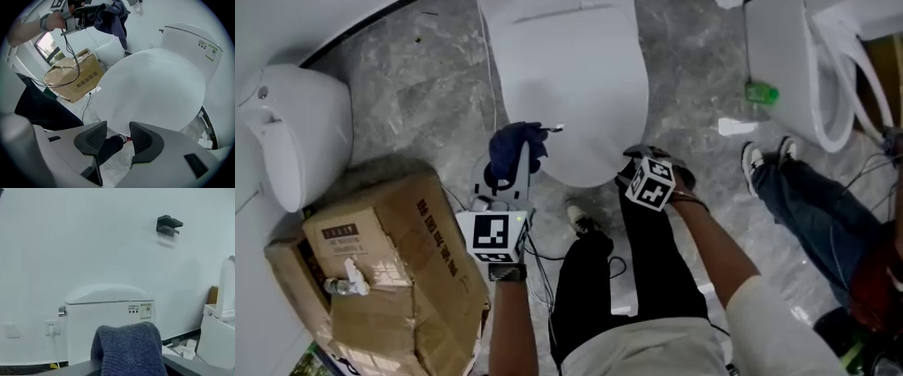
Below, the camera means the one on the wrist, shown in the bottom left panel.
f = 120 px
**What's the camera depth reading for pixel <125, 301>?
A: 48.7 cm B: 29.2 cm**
A

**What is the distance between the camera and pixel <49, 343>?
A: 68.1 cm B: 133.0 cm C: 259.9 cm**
A

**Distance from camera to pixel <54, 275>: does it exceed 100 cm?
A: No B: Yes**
A

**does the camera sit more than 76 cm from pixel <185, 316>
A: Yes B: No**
A

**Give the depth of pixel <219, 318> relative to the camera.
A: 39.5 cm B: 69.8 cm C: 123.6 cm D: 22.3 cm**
B

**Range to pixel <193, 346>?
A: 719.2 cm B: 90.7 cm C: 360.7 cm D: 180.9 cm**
B

